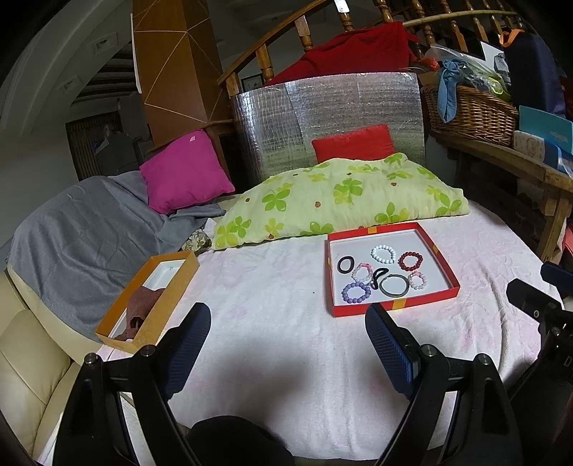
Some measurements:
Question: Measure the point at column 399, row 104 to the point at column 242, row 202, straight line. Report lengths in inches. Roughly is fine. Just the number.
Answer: 37

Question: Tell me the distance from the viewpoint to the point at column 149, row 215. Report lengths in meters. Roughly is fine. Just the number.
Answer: 0.75

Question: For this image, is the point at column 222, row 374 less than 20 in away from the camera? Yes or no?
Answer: yes

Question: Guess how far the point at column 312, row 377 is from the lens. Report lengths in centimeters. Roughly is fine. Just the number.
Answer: 31

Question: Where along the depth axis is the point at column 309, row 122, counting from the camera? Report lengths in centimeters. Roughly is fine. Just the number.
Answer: 102

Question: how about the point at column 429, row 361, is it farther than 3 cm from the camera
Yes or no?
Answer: yes

